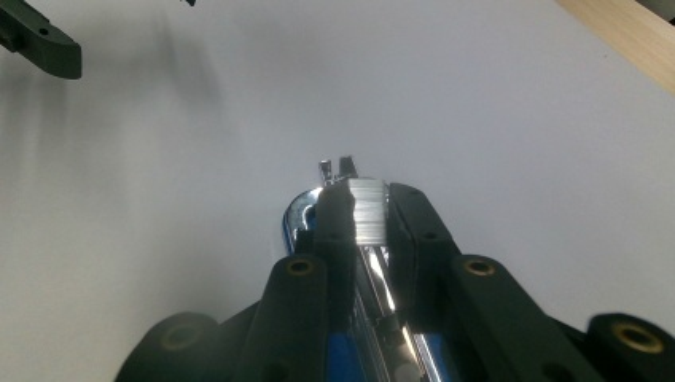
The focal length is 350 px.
The z-distance from the camera to the surface at (115, 317) is 15.3 centimeters.
From the viewpoint of this photo, the surface at (110, 341) is 14.7 centimeters away.
The depth of the surface at (596, 212) is 17.2 centimeters.
